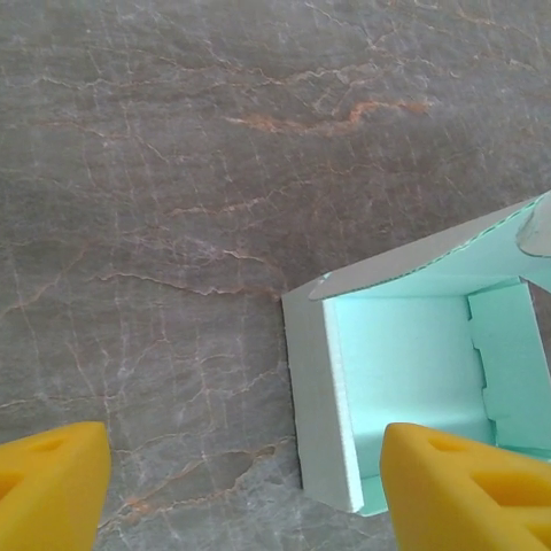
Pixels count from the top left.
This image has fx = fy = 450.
Along where the gripper points, the separation between its tips and the paper box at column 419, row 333 is 0.169 m.
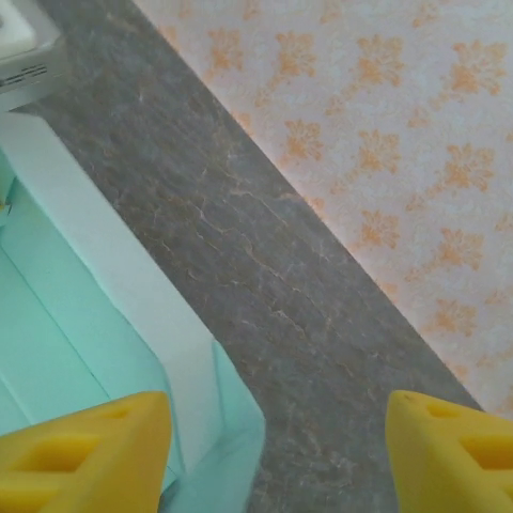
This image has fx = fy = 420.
Along where the gripper points, the separation between its tips and the pale mint-green card box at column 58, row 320 is 0.143 m.
